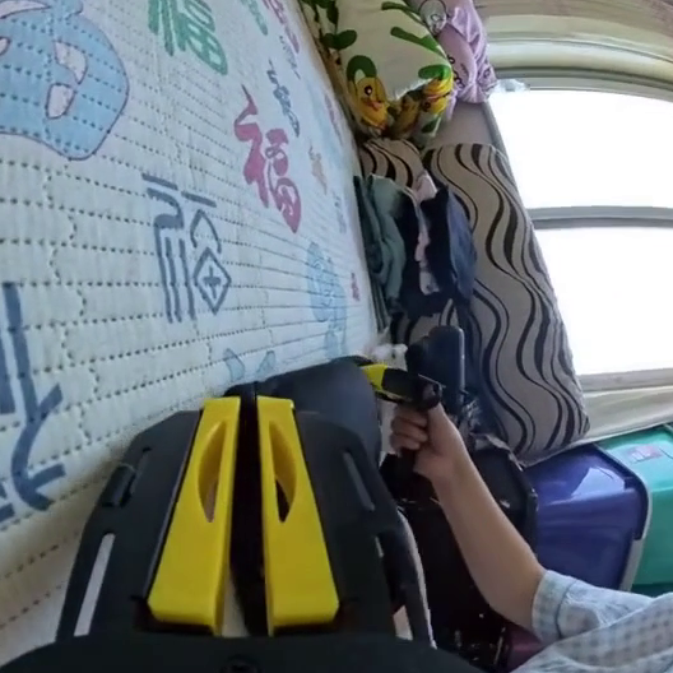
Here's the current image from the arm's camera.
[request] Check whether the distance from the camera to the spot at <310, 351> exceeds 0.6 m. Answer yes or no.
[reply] No
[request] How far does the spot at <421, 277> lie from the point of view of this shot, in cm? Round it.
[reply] About 84 cm
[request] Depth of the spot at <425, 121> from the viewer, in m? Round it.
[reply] About 1.14 m
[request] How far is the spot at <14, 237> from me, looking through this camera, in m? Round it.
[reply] About 0.08 m
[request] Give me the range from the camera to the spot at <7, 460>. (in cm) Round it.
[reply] About 6 cm
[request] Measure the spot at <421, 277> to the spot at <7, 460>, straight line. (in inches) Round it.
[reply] About 33 in
